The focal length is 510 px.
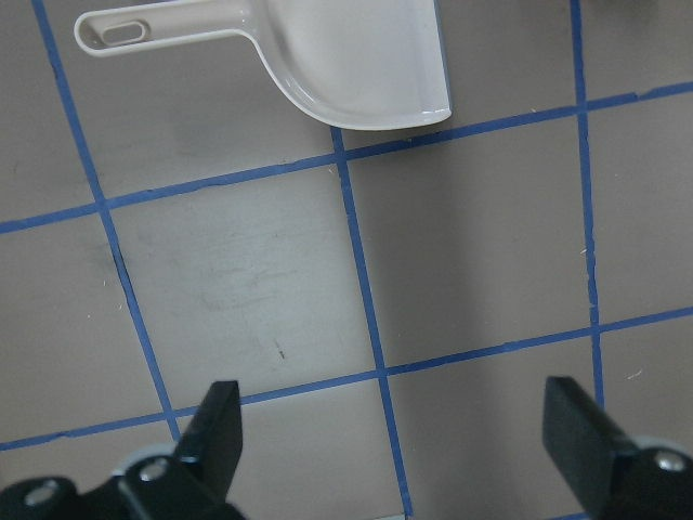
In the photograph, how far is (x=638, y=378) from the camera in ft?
1.855

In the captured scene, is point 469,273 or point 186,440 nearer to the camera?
point 186,440

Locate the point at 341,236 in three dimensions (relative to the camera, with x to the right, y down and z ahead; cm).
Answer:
(-1.4, -2.3, 51.1)

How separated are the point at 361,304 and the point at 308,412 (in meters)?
0.139

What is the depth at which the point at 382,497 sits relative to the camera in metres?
0.597

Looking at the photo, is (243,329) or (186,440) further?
(243,329)

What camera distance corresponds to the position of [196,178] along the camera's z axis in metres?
0.490

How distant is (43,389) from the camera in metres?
0.544

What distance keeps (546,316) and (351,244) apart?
0.733 ft

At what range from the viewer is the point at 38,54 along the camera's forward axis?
0.456 meters

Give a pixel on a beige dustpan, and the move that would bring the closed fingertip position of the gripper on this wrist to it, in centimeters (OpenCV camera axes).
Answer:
(347, 55), offset (-1.9, -22.4, 30.3)

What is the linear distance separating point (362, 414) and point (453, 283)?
0.588ft

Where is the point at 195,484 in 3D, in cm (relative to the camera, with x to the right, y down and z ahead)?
(-2.9, 4.1, 9.2)

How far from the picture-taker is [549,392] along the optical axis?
5.39 inches

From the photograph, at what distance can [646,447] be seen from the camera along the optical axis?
0.101m

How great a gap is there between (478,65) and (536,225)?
0.550 feet

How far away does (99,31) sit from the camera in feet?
1.238

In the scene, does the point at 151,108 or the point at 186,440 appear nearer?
the point at 186,440
